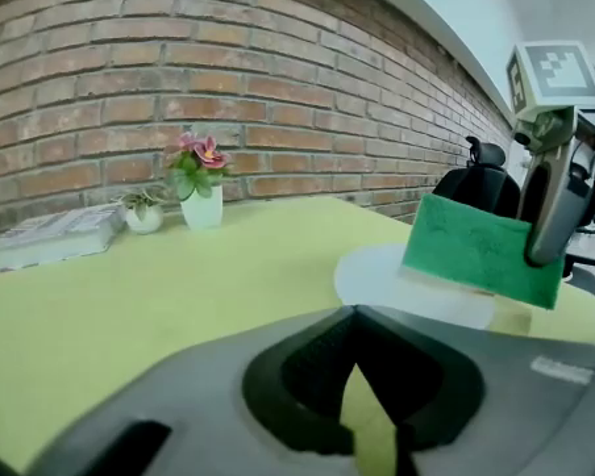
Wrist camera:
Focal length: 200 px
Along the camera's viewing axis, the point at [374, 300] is 16.0 cm out.
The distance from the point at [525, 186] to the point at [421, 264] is 15.0 cm.
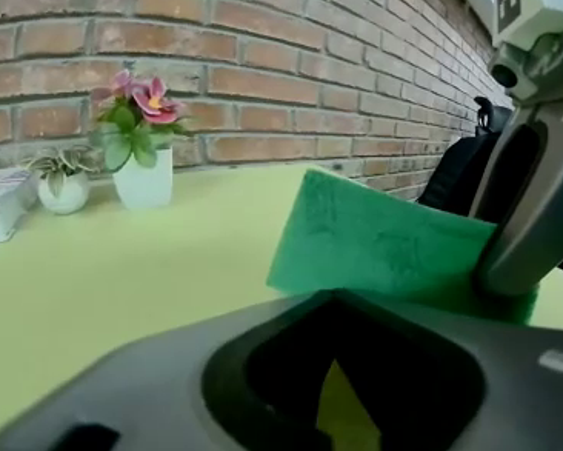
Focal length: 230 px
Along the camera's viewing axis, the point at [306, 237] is 12.7 cm out.
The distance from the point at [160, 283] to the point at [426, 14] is 93.2 cm.
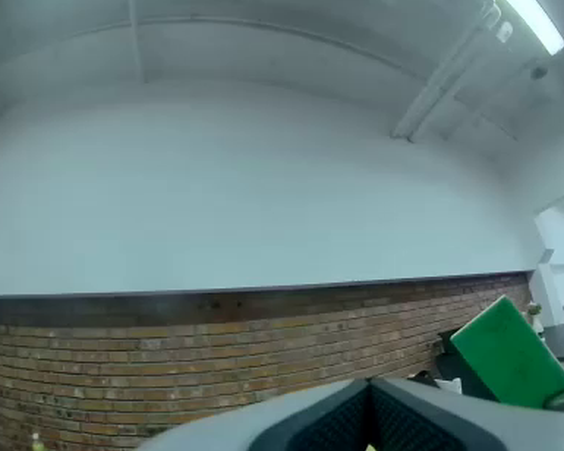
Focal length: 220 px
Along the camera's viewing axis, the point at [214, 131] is 148.5 cm out.
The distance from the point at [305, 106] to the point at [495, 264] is 211.7 cm.
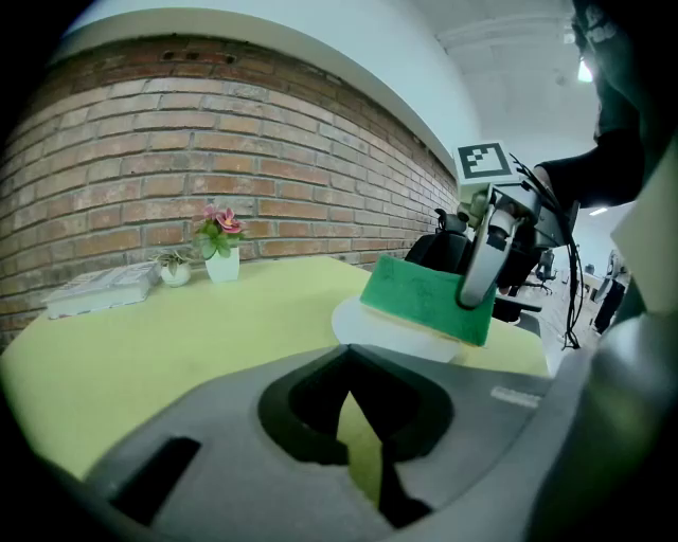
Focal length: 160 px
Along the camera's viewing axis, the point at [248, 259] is 42.5 cm out.
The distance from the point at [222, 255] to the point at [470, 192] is 37.5 cm.
